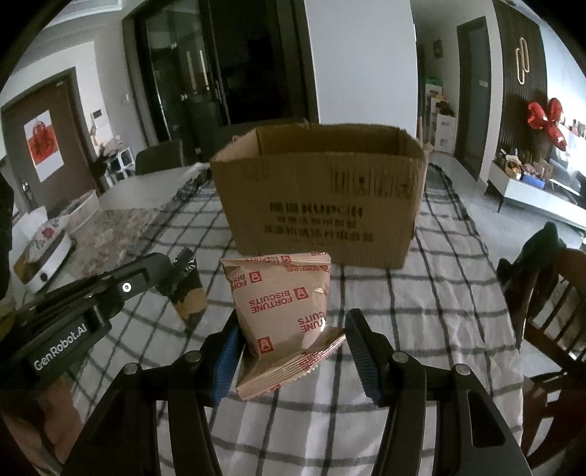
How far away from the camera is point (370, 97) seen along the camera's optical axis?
1.006 m

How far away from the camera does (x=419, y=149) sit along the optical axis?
0.194 metres

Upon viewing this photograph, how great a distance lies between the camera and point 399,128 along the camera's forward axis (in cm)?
26.5

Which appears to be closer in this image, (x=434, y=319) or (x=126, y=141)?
(x=434, y=319)

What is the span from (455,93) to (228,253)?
12.177 ft

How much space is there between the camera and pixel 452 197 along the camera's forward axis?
38.2cm

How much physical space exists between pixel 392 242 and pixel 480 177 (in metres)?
2.658

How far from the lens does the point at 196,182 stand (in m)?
0.580

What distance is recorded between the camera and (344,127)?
0.951 feet

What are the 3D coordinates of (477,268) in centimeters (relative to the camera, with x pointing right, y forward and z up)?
(26.1, 24.7, -2.3)

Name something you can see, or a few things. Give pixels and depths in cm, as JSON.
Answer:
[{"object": "cardboard box", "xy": [322, 197], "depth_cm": 22.4}, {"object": "white pillar", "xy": [359, 66], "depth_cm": 89.0}, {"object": "table", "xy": [146, 190], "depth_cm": 65.4}, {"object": "checked cloth", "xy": [439, 293], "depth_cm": 23.4}]

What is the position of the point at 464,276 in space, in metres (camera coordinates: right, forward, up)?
(0.228, 0.243, -0.033)

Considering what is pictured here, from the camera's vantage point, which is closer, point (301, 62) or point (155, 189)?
point (155, 189)

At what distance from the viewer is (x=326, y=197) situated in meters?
0.222

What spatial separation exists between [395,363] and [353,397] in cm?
13.8

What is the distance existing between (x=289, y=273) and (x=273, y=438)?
0.157m

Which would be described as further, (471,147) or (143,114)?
(471,147)

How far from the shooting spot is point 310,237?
0.268m
